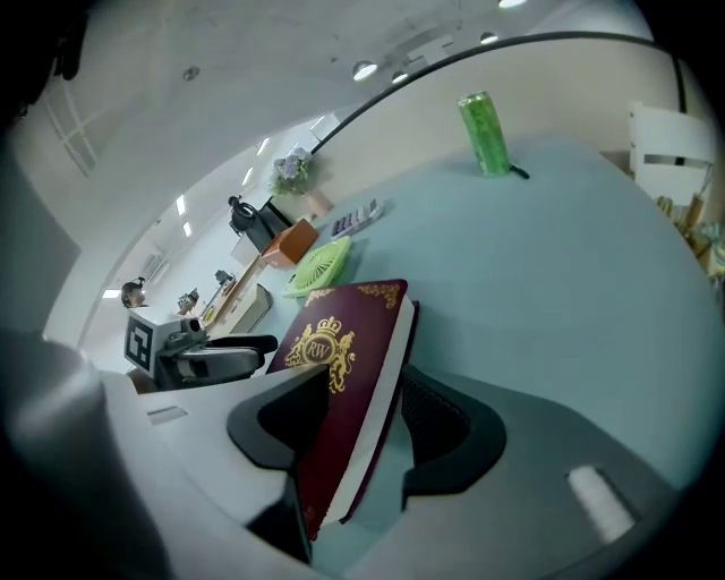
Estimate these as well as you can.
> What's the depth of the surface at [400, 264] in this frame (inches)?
About 9.6 inches.
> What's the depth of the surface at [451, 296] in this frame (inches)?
About 6.5 inches.
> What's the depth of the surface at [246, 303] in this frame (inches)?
About 17.4 inches.
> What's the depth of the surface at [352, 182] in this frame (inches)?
About 24.8 inches.
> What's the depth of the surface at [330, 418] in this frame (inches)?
About 4.7 inches.
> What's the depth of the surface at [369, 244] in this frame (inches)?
About 13.0 inches.
